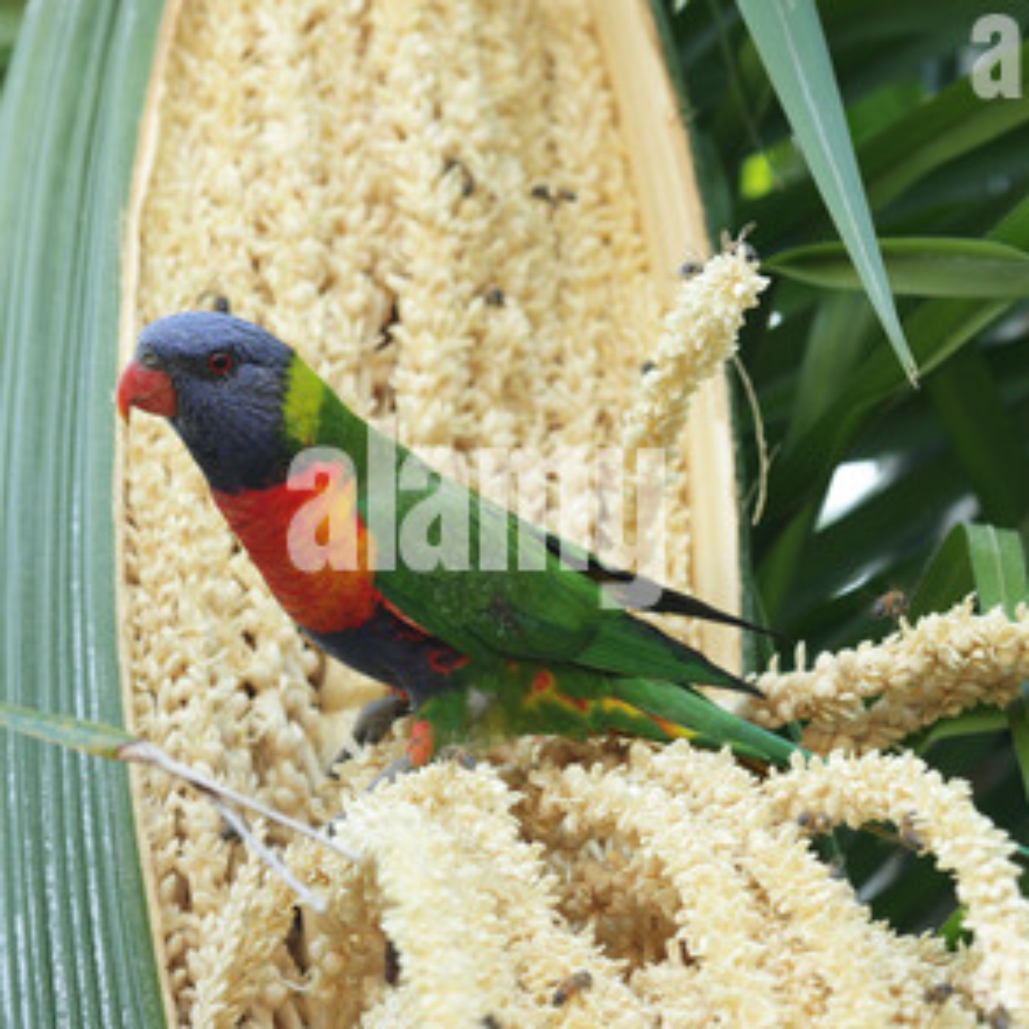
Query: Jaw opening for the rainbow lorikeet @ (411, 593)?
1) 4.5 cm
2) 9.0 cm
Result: 2) 9.0 cm
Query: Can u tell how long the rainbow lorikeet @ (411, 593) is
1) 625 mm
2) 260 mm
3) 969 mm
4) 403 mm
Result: 2) 260 mm
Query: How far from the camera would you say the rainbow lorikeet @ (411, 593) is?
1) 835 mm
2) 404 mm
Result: 1) 835 mm
